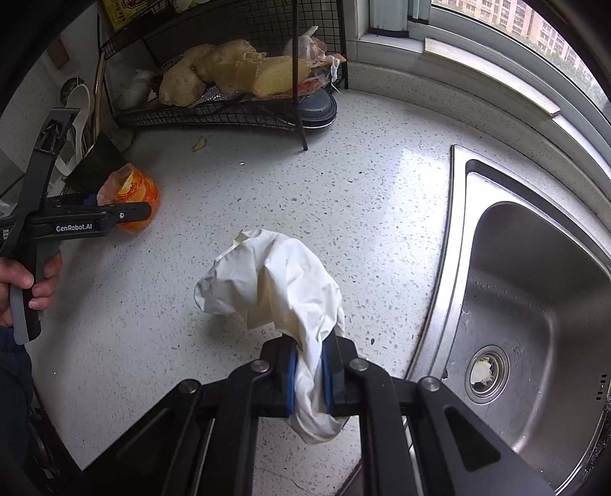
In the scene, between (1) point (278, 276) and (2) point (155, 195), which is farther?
(2) point (155, 195)

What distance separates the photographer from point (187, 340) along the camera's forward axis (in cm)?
17.2

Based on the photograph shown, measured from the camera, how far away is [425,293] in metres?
0.166

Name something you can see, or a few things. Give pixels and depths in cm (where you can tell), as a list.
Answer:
- steel sink (534, 305)
- crumpled white glove-like wad (267, 282): 10.5 cm

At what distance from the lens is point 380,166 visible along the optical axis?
0.212 metres

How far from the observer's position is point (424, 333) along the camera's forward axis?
15.8 cm

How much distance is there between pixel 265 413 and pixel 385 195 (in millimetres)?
196

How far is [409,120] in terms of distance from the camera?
0.236 meters

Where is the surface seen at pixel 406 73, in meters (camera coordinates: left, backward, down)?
(-0.132, -0.214, -0.250)

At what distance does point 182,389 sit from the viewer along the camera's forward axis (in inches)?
2.37

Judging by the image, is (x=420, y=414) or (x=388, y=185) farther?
(x=388, y=185)

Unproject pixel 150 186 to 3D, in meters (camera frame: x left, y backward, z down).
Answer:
(0.171, -0.199, -0.079)

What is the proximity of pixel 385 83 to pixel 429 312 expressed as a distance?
0.978ft

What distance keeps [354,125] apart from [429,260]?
0.178 meters

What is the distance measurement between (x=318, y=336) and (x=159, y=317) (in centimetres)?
17.0

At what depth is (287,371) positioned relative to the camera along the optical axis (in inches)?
2.99

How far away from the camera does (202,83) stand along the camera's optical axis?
0.622 ft

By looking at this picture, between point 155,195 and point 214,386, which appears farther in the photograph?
point 155,195
